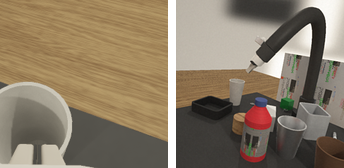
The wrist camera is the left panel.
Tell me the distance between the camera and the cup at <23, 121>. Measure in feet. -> Around 0.8 feet
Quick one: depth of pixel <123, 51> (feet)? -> Around 4.5 feet
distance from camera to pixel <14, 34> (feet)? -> Around 4.6 feet
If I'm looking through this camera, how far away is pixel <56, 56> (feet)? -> Around 4.4 feet
